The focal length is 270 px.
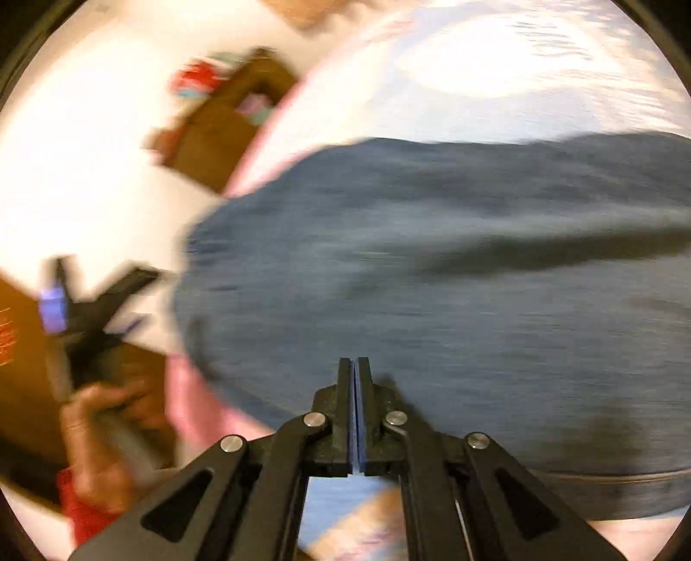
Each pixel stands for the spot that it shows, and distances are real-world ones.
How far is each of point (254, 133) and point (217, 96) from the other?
0.397 metres

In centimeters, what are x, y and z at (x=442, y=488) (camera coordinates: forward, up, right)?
(4.8, -4.5, 2.2)

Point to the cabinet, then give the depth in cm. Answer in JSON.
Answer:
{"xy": [225, 130], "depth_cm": 125.9}

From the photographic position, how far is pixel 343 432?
7.5 centimetres

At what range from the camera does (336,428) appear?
77mm

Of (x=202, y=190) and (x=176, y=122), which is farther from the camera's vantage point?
(x=202, y=190)

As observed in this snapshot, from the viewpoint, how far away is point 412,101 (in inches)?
7.42

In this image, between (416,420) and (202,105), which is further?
(202,105)

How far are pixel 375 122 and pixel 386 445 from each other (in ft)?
0.822

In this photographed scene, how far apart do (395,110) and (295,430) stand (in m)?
0.257

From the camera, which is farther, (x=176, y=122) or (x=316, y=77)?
(x=176, y=122)

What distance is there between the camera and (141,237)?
54.84 inches

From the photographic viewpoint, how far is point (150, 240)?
1442 millimetres

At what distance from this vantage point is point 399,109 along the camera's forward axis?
19.5 centimetres

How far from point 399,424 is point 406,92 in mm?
277

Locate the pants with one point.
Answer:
(432, 281)

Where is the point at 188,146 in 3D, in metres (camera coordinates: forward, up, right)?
(1.244, 0.965, -1.016)

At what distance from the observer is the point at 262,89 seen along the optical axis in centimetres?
150.5

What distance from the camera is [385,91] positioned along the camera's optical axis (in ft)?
0.730
